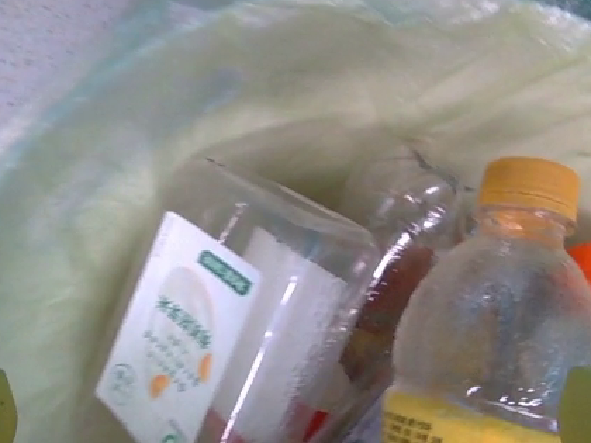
is the bottle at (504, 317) down or up from the orange cap at (517, 180) in the photo? choose one
[A] down
[B] up
A
Horizontal centring check: should the bottle move left or right, with the camera held still?
[A] left
[B] right
A
The orange cap at (517, 180) wider than 3 centimeters?
[A] Yes
[B] No
B
Left or right: in which direction does the orange cap at (517, 180) need to move to be horizontally centred, with the camera kept still?
[A] left
[B] right
A
